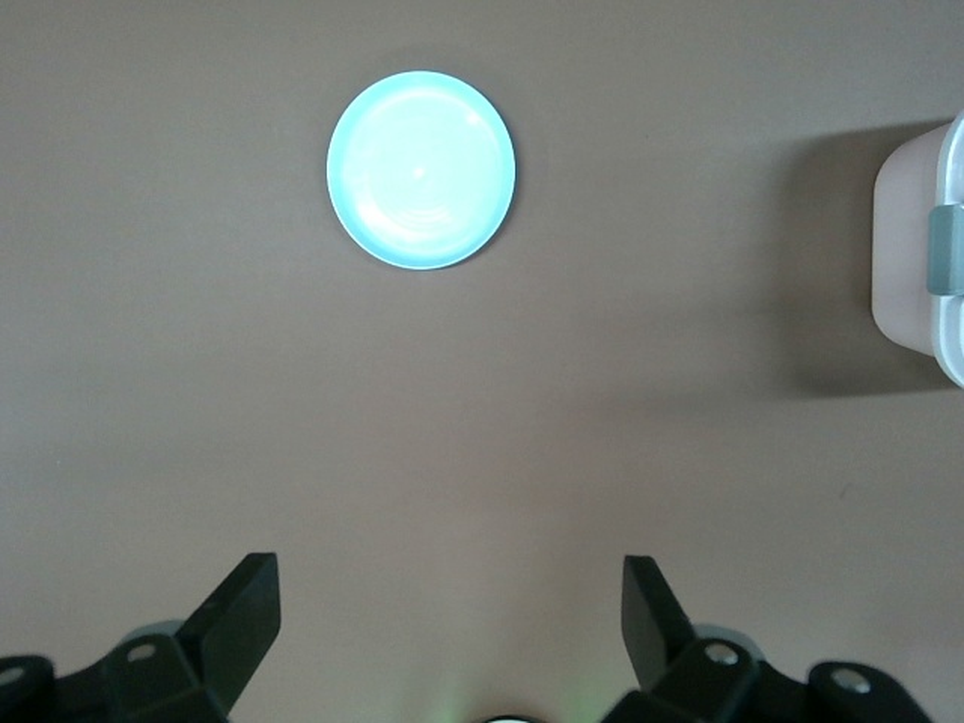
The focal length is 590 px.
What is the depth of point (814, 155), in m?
0.554
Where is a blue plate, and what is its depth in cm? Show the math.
Pixel: (419, 151)
Endpoints: (420, 71), (420, 268)
Apparent size = 268 − 71 = 197 px
True size ≈ 18.6 cm
Depth = focal length × true size ÷ apparent size = 590 × 18.6 ÷ 197 = 55.7 cm
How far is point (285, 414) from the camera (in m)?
0.645
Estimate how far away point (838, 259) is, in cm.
57.1
